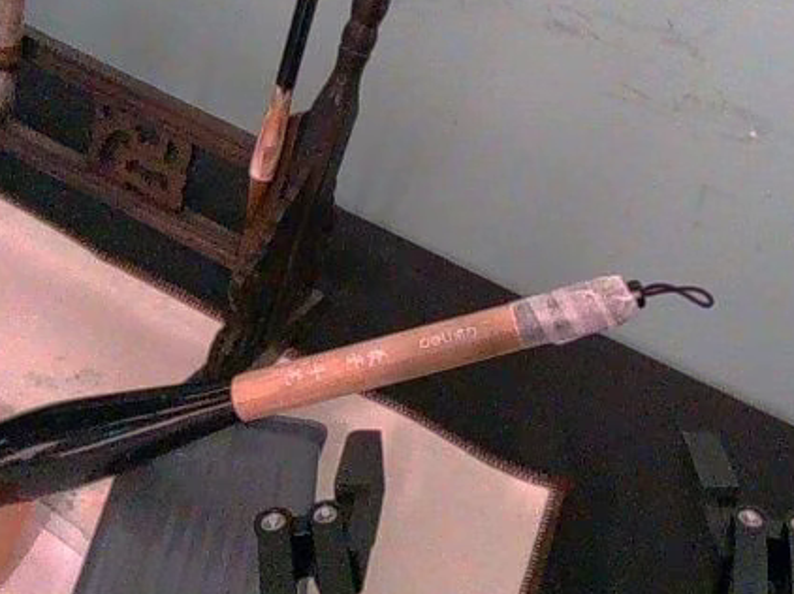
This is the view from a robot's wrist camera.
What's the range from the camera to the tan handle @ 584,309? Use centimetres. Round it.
Relative to the camera, the tan handle @ 584,309 sits at a depth of 20cm.

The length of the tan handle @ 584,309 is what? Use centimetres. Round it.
The overall length of the tan handle @ 584,309 works out to 12cm.

